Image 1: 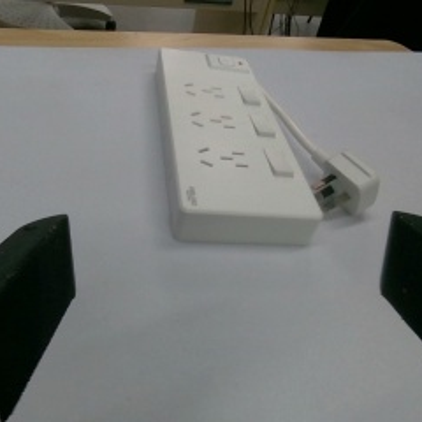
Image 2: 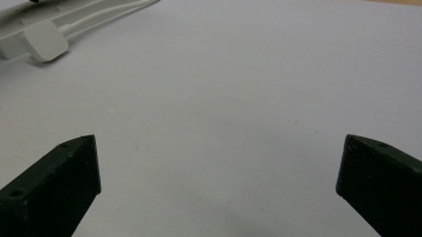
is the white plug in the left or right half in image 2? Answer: left
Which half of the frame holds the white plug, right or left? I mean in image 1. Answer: right
